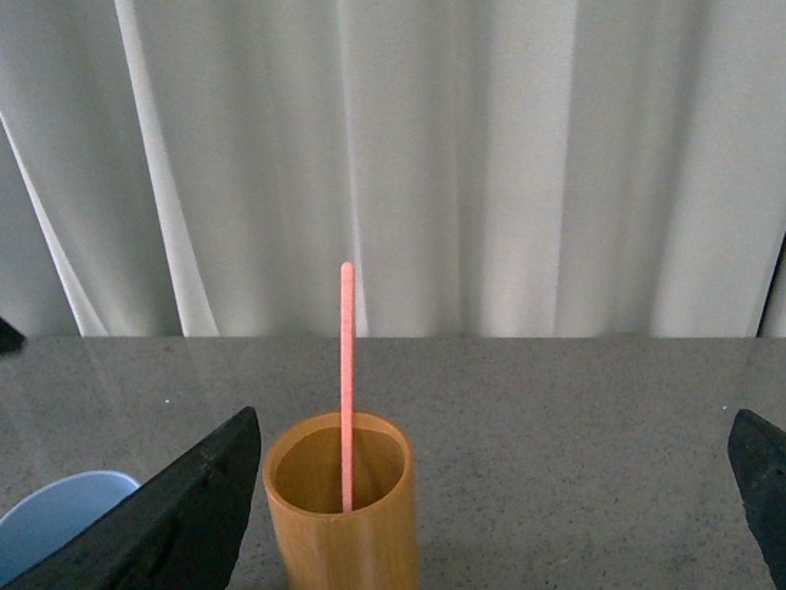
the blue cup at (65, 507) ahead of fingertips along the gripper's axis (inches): 6
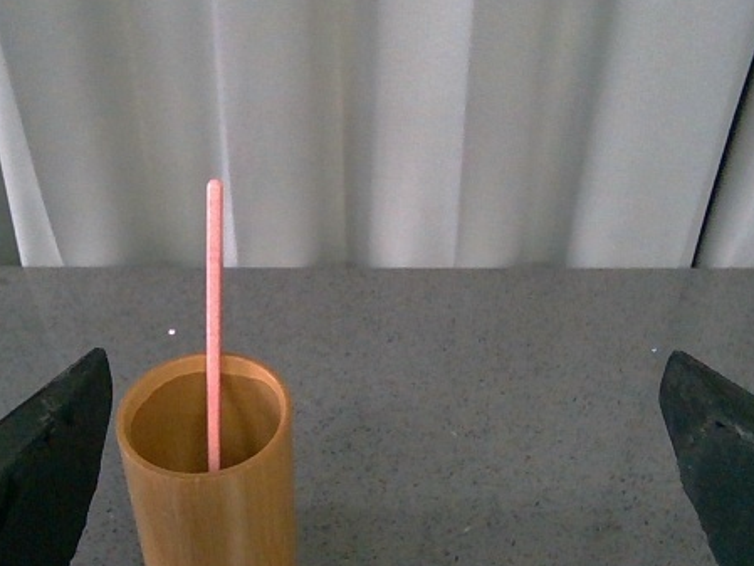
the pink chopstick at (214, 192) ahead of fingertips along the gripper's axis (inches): 9
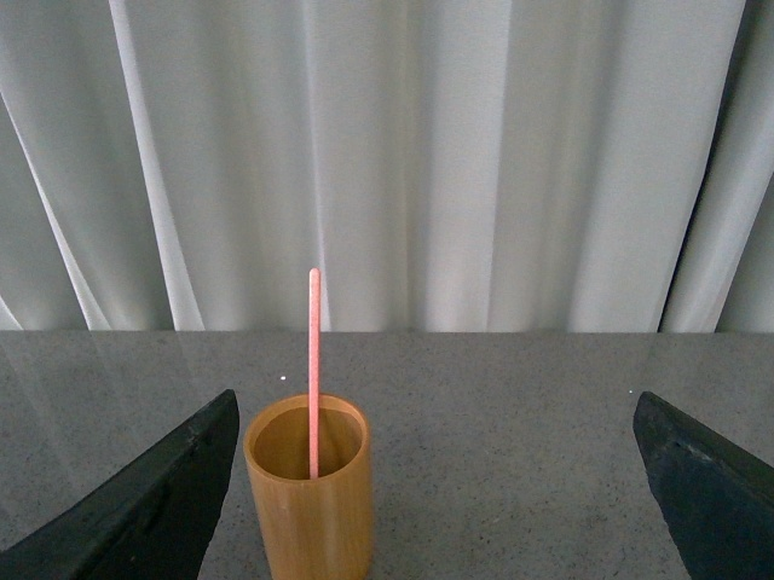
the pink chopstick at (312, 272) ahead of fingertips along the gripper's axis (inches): 9
